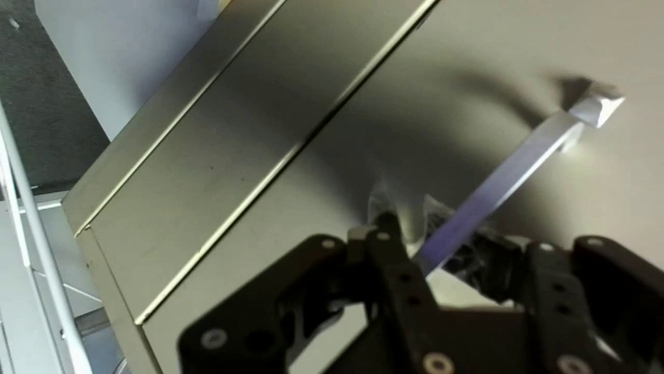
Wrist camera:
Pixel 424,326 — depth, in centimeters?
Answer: about 7.9cm
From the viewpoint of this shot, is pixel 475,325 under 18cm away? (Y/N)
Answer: Y
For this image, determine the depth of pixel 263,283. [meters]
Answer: about 0.102m
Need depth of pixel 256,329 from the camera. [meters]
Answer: about 0.086m
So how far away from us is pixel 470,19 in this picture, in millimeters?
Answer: about 204mm
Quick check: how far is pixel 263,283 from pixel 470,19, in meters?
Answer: about 0.179m
